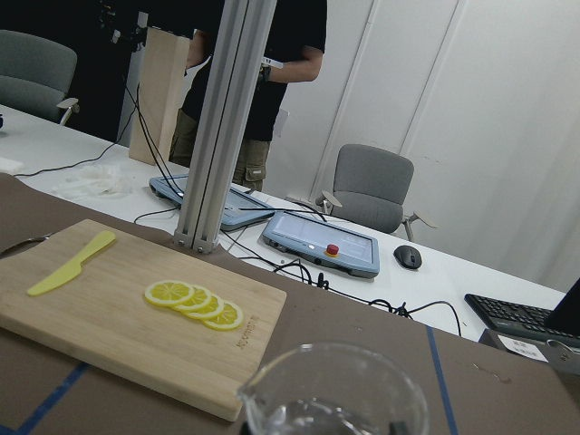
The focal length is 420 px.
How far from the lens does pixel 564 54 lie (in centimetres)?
216.7

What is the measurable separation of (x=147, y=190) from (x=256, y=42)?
28.39 inches

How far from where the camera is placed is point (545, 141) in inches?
90.99

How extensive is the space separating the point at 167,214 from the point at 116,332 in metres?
0.638

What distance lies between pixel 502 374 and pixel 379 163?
1.568 m

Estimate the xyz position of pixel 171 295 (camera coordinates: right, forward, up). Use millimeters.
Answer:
(-156, 549, -105)

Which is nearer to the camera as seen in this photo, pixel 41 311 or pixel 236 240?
pixel 41 311

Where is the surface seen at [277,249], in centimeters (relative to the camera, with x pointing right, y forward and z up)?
(-3.3, 105.0, -8.4)

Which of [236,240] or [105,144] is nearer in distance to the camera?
[236,240]

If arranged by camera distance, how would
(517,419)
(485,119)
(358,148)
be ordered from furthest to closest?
(485,119)
(358,148)
(517,419)

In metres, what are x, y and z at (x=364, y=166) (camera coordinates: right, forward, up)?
(0.372, 2.118, 0.252)

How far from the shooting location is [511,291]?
1289 mm

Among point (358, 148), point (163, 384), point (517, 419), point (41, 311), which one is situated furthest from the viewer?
point (358, 148)

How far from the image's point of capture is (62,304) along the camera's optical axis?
18.79 inches

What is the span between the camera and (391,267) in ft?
3.875

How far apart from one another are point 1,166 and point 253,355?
92.2 cm

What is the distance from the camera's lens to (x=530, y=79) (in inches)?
87.93

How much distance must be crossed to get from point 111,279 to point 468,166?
2292 mm

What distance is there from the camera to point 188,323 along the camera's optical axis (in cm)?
50.9

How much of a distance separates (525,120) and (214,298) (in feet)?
7.577

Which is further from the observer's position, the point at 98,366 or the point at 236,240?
the point at 236,240

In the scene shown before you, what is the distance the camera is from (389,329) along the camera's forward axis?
0.677 metres

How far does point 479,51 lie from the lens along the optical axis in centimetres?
223.2
